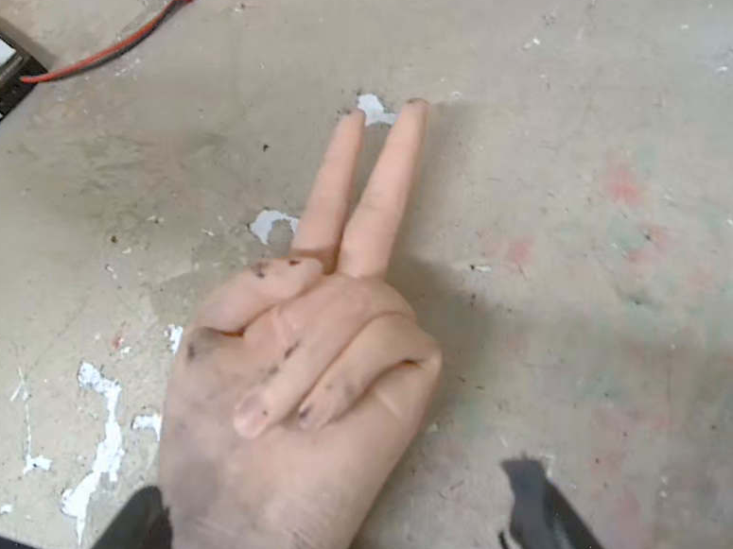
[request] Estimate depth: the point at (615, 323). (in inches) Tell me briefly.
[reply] Approximately 9.2 inches.
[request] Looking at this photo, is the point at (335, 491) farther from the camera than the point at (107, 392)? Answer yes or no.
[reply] no
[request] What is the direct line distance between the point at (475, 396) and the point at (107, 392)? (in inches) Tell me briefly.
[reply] Roughly 6.7 inches.
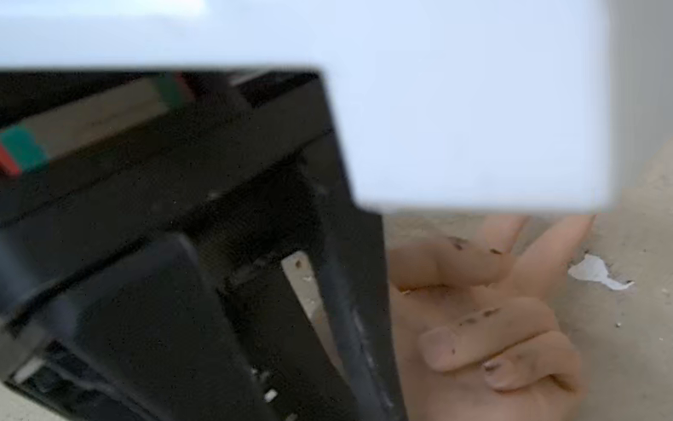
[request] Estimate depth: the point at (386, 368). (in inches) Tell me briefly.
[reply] Approximately 4.9 inches.
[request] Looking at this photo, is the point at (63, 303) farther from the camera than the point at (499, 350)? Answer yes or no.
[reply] no
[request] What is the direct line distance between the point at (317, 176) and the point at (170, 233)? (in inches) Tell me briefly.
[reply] Roughly 1.1 inches.
